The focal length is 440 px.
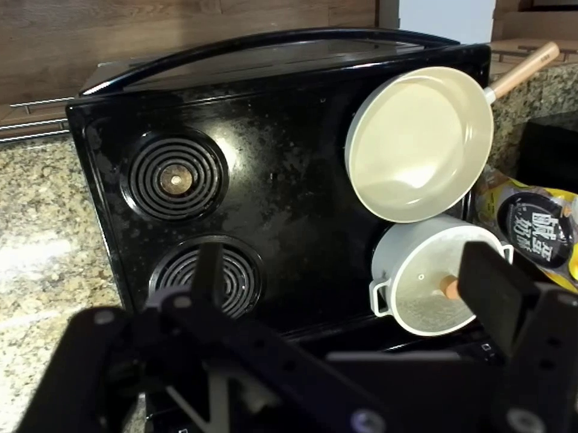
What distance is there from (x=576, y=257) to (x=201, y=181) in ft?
2.252

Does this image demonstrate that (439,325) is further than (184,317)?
Yes

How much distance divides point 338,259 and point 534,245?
1.240 ft

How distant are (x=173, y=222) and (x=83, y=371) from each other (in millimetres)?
724

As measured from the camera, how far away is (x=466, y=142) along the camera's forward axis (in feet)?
2.894

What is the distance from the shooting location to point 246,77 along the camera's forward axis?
0.747m

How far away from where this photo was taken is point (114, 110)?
68.9 cm

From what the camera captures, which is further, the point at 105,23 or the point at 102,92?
the point at 105,23

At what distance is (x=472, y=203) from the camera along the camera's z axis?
978 mm

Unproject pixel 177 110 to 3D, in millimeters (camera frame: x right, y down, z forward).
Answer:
(-185, -176, 721)

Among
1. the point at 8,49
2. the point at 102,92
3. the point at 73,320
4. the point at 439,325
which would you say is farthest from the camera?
the point at 8,49

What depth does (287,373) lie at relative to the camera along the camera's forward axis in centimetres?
8.3

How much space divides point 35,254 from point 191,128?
37.3 centimetres

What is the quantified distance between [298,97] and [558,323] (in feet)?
2.324

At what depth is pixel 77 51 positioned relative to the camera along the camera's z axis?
1.464 metres

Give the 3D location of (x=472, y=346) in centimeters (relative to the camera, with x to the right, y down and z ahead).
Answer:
(39.1, 27.9, 97.2)

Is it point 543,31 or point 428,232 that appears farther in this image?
point 543,31

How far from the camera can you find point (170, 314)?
4.27 inches

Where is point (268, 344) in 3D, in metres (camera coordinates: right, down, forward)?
(-0.004, 0.026, 0.091)

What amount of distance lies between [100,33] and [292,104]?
1034mm

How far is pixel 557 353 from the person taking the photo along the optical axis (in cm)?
9.3

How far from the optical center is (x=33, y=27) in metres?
1.398

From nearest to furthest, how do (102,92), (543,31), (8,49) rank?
(102,92) < (8,49) < (543,31)
